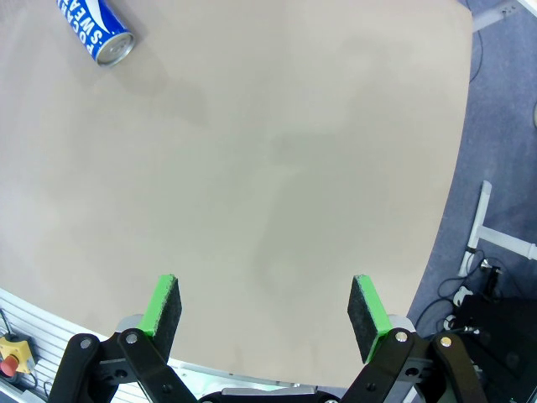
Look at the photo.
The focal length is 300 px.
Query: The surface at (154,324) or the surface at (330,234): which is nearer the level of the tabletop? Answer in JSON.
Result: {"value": "surface at (330,234)"}
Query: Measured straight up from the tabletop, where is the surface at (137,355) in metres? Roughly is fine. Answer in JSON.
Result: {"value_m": 0.26}
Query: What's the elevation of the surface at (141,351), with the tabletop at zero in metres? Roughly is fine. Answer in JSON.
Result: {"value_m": 0.26}
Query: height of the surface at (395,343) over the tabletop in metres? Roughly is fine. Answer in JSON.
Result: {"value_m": 0.26}
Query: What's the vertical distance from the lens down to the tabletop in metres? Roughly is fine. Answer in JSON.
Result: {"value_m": 0.34}
